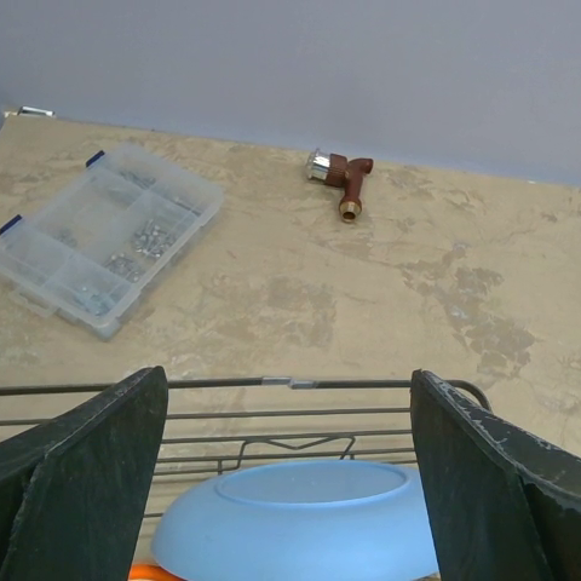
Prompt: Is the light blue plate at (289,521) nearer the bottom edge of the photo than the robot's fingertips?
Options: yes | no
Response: yes

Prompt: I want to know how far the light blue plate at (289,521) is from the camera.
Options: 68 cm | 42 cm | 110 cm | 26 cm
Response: 26 cm

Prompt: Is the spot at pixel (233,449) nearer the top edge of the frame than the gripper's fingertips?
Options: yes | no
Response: no

